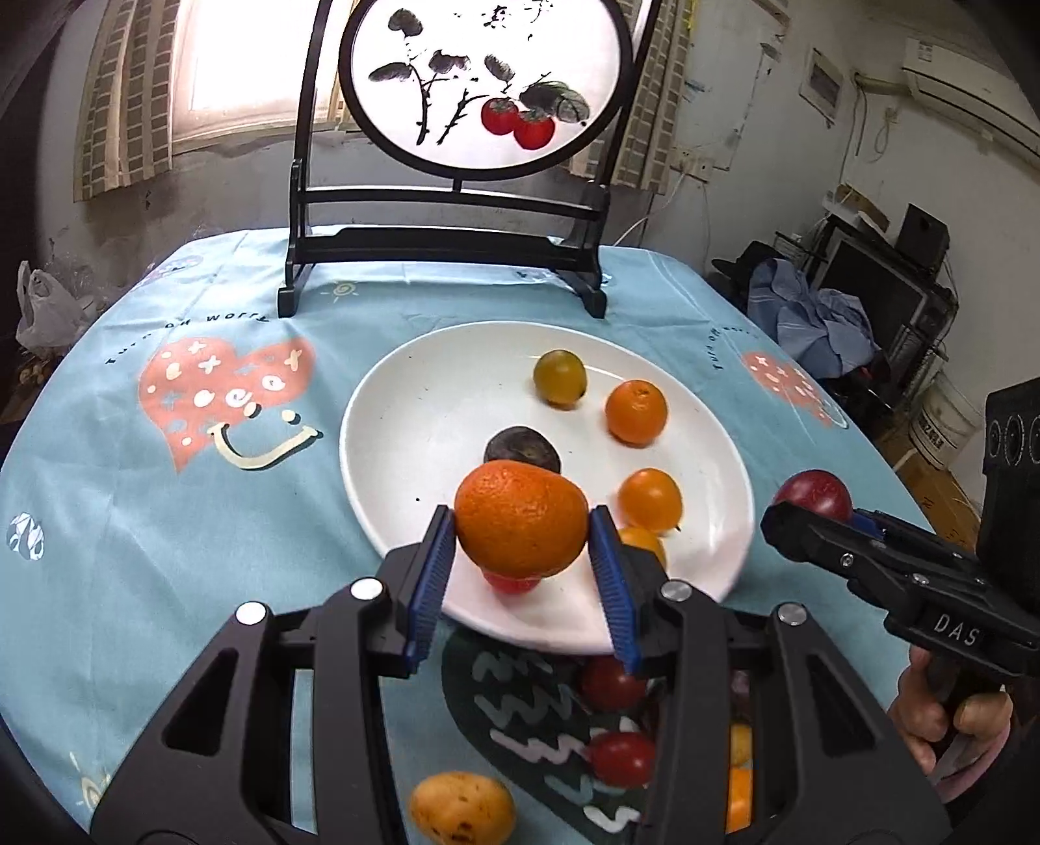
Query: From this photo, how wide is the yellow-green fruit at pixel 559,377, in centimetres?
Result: 3.9 cm.
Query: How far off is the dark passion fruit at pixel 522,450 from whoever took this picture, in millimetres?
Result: 221 mm.
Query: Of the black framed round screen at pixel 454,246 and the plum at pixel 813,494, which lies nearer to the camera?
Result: The plum.
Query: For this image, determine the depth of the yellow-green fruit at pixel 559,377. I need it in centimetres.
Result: 27.9 cm.
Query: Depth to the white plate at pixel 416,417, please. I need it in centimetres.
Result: 25.3 cm.
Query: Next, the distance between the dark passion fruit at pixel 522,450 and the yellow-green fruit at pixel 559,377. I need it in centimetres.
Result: 7.9 cm.
